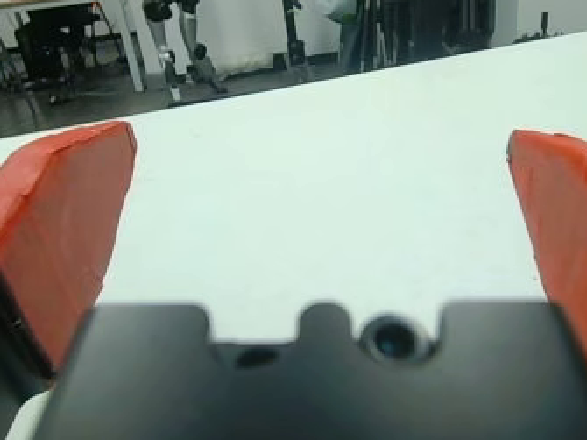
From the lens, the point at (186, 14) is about 314.8cm away.
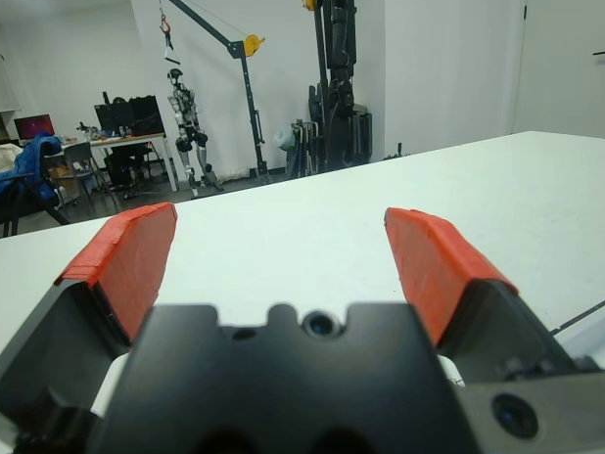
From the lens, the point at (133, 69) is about 343.8cm away.
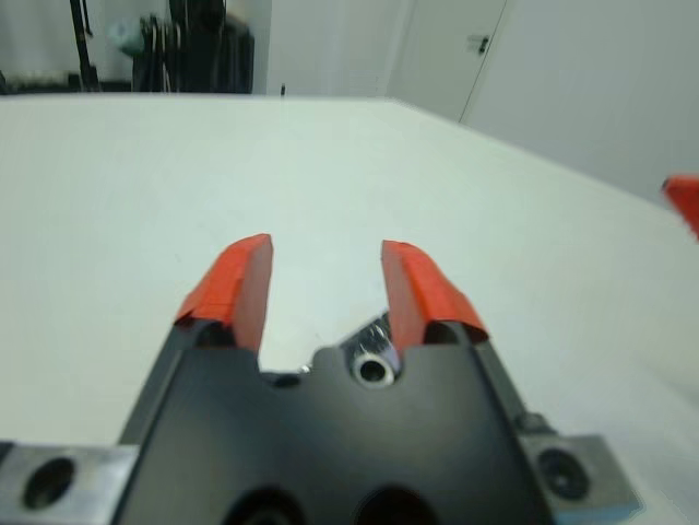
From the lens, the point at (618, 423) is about 18.8cm away.
